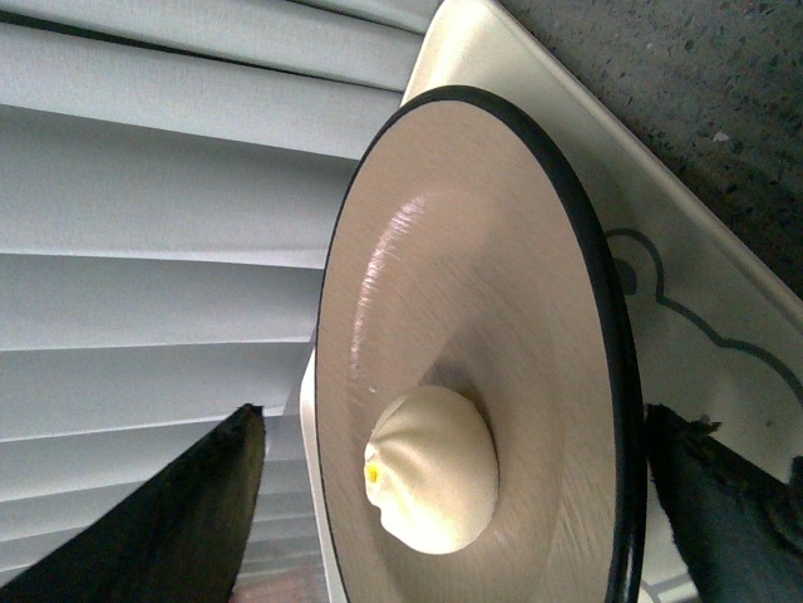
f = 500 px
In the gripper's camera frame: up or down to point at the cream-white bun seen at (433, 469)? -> Down.
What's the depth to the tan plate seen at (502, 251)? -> 0.165 metres.
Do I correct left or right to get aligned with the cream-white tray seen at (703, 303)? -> Right.
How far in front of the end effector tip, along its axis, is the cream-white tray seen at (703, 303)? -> 0.034 metres.
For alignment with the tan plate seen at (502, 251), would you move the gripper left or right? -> Right.
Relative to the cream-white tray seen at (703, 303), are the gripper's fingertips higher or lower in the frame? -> Lower.
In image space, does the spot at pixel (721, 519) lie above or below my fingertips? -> Below.
